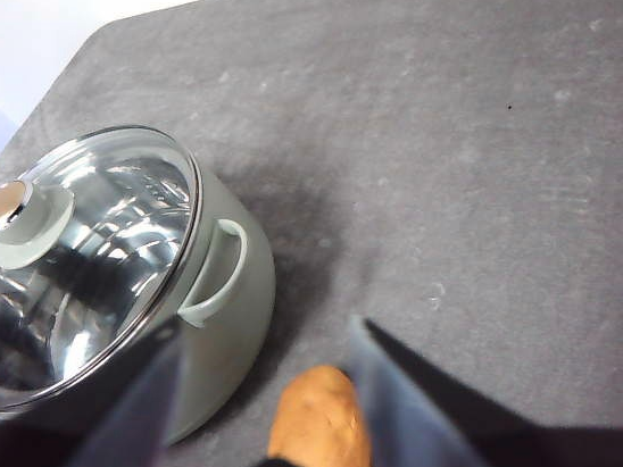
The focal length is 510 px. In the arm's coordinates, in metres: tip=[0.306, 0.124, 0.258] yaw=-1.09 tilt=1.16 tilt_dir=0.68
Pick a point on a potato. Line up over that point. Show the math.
Potato: pixel (326, 427)
Spot straight below the gripper: below the picture
Gap right in the picture ~ -0.044 m
Gap up in the picture ~ 0.048 m
Picture right, in the arm's axes = (cos(yaw), sin(yaw)) = (cos(-1.09), sin(-1.09)) = (0.462, -0.887)
Picture up, in the arm's axes = (-sin(yaw), cos(yaw)) = (0.887, 0.462)
Move = gap right * picture right + gap up * picture up = -0.044 * (0.462, -0.887) + 0.048 * (0.887, 0.462) = (0.022, 0.061) m
Target = tip + move = (0.306, 0.124) + (0.022, 0.061) = (0.328, 0.185) m
Distance to move = sqrt(0.022**2 + 0.061**2) = 0.065 m
Already lined up (within 0.02 m)? 0.065 >= 0.02, so no
